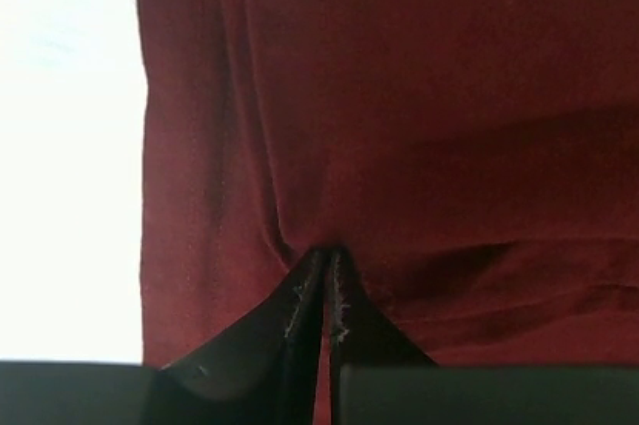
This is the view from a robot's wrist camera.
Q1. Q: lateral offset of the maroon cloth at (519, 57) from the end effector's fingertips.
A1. Right 3.8 cm.

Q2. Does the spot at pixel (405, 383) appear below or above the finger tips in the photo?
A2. Below.

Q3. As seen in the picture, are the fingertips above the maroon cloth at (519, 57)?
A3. No.

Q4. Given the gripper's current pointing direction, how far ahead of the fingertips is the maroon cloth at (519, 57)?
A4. 1.0 cm.

